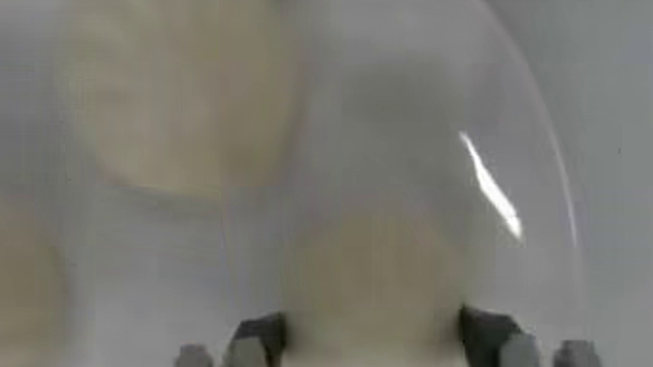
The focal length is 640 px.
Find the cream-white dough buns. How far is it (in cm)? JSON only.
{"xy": [181, 64], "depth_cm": 22.4}
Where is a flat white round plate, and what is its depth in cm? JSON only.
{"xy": [506, 145], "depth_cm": 25.2}
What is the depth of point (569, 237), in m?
0.266
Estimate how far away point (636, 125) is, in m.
0.296
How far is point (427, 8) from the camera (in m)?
0.236
